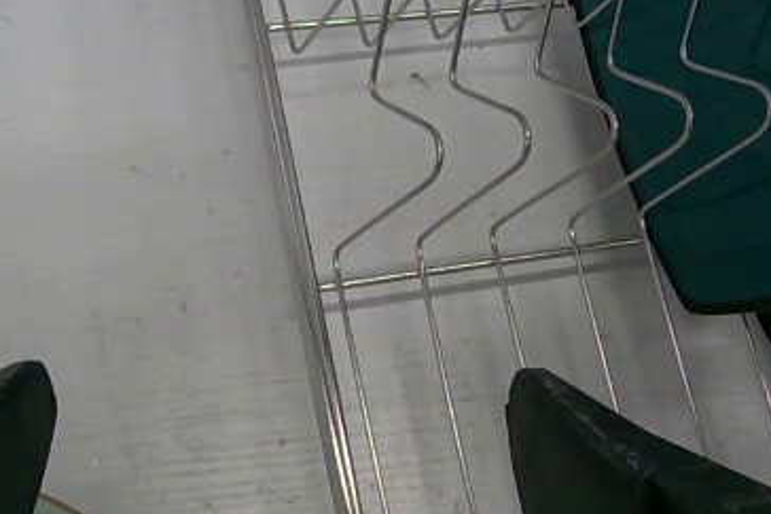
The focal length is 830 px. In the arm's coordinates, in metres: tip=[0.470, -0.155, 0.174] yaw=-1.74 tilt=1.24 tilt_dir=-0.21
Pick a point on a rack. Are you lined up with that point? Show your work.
Rack: at (464, 229)
Spot straight below the gripper: (237, 489)
Error right in the picture ≈ 0.088 m
Error up in the picture ≈ 0.103 m
Picture right, in the arm's axes = (cos(yaw), sin(yaw)) = (cos(-1.74), sin(-1.74)) = (-0.168, -0.986)
Picture up, in the arm's axes = (-sin(yaw), cos(yaw)) = (0.986, -0.168)
Move = error right × picture right + error up × picture up = 0.088 × (-0.168, -0.986) + 0.103 × (0.986, -0.168) = (0.087, -0.104) m
New position = tip + move = (0.470, -0.155) + (0.087, -0.104) = (0.557, -0.259) m
Length of the move = √(0.087² + (-0.104)²) = 0.136 m
Lined up (within 0.02 m)? 0.136 ≥ 0.02, so no
